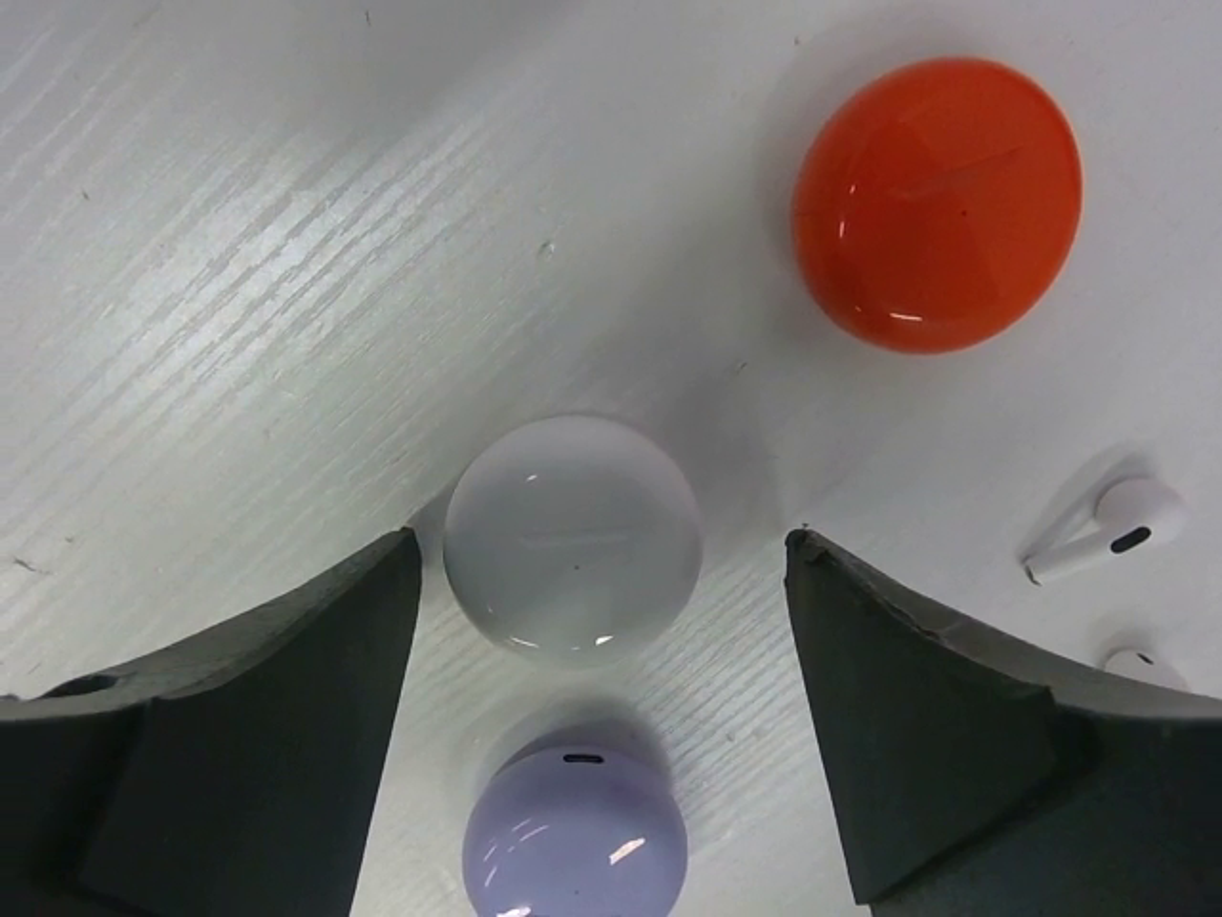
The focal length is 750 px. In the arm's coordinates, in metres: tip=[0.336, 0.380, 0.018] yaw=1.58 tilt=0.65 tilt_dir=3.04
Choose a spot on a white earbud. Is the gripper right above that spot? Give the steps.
White earbud: pixel (1138, 514)
Going straight down, the gripper lands at: (601, 545)
Gap right in the picture ~ 0.110 m
Gap up in the picture ~ 0.006 m
Picture right, in the arm's axes = (cos(yaw), sin(yaw)) = (cos(1.58), sin(1.58)) = (-0.009, 1.000)
Picture up, in the arm's axes = (-sin(yaw), cos(yaw)) = (-1.000, -0.009)
Move = gap right * picture right + gap up * picture up = 0.110 * (-0.009, 1.000) + 0.006 * (-1.000, -0.009) = (-0.007, 0.110) m
Goal = tip + move = (0.336, 0.380) + (-0.007, 0.110) = (0.329, 0.490) m
Length of the move = sqrt((-0.007)**2 + 0.110**2) = 0.110 m
Lined up (within 0.02 m)? 0.110 >= 0.02, so no
